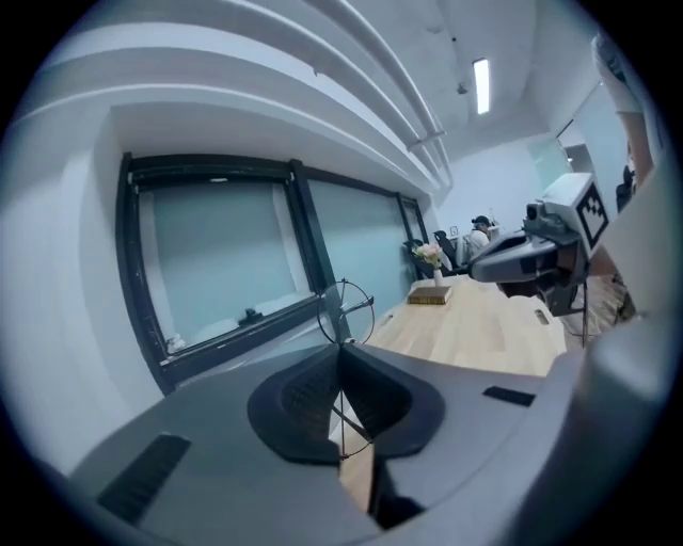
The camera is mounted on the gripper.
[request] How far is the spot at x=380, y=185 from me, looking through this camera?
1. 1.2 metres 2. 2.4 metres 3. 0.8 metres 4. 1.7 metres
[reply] 4
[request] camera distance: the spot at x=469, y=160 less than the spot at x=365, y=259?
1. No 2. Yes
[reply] 1
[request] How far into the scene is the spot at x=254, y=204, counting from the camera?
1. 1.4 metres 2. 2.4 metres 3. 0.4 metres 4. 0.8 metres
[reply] 4
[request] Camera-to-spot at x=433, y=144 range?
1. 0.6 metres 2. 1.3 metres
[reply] 2
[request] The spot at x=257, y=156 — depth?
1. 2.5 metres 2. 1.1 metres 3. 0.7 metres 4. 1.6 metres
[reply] 3
